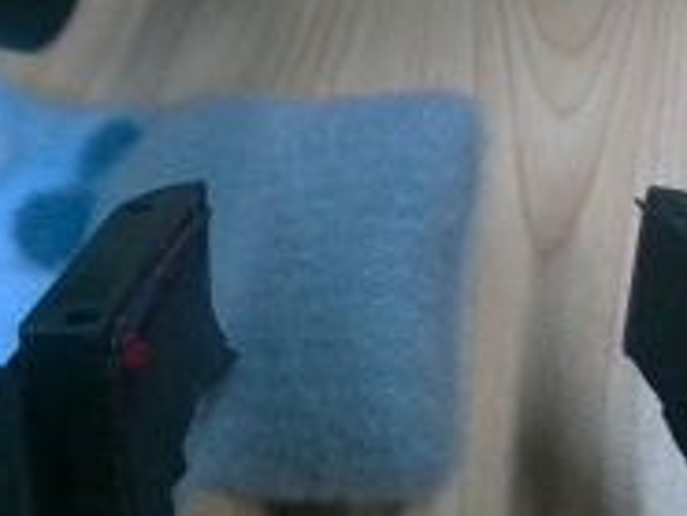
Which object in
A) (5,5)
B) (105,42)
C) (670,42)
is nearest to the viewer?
(5,5)

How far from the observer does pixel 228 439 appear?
0.105m

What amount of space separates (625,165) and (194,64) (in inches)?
3.62

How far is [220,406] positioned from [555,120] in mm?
86

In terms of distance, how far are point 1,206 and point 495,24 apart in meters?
0.102

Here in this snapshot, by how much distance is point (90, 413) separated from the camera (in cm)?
6.8

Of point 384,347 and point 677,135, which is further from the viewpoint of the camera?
point 677,135

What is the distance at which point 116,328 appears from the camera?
2.67 inches

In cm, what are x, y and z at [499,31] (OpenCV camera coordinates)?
(3.2, -4.7, 16.4)

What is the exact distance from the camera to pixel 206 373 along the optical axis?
8.9cm

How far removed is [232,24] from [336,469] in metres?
0.111

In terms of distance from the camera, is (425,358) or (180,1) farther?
(180,1)

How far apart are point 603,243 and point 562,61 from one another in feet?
0.137

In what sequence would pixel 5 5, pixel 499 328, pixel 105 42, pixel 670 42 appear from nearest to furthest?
pixel 5 5 → pixel 499 328 → pixel 670 42 → pixel 105 42

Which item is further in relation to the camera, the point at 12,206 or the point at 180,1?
the point at 180,1

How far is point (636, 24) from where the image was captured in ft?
0.522

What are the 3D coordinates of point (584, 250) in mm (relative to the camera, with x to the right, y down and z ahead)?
(41, -1, 137)

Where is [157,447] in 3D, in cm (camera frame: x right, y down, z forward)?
(-1.7, 1.8, 7.7)

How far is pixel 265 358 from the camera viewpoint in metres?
0.104

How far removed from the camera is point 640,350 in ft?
0.328

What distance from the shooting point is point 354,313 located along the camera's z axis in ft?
0.357

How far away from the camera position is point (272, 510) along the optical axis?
0.412 ft
